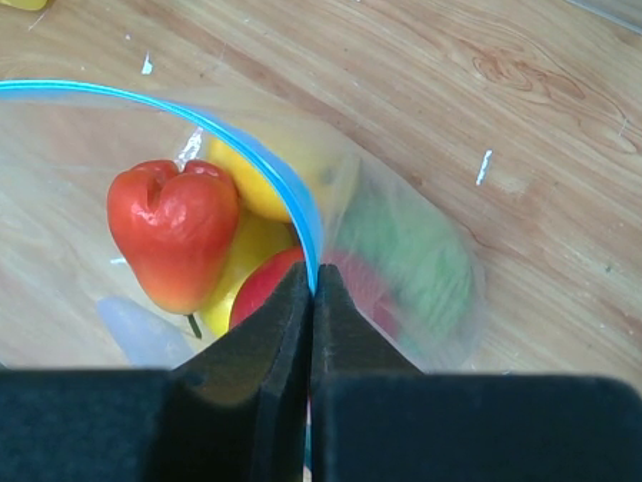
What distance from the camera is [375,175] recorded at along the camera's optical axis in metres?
0.37

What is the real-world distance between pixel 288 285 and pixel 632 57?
36.9 centimetres

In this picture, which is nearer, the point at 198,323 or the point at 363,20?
the point at 198,323

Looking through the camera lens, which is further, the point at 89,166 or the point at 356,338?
the point at 89,166

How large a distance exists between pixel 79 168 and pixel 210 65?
0.12 meters

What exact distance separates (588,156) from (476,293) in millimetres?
124

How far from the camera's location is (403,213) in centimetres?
36.3

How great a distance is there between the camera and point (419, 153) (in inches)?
15.01

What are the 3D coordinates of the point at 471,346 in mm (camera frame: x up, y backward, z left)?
(-68, -363, -98)

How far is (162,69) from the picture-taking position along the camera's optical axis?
15.69 inches

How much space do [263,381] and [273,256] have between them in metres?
0.21

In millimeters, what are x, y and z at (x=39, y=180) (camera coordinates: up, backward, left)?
(43, -396, 199)

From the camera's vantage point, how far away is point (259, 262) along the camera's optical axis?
29.0 centimetres

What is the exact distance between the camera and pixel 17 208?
395 mm

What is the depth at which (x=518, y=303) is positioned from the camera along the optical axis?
1.206 ft

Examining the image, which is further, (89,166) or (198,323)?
(89,166)

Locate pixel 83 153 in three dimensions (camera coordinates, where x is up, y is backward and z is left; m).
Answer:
(0.062, -0.396, 0.168)

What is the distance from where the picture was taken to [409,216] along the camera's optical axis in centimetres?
36.4

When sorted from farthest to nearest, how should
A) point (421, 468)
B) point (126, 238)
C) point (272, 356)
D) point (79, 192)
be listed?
point (79, 192) > point (126, 238) > point (272, 356) > point (421, 468)

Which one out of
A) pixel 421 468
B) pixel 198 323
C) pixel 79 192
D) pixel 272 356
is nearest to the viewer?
pixel 421 468

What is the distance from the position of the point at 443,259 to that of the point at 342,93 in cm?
13.6

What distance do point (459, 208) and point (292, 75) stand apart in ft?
0.49

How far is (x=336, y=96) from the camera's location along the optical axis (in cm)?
38.9
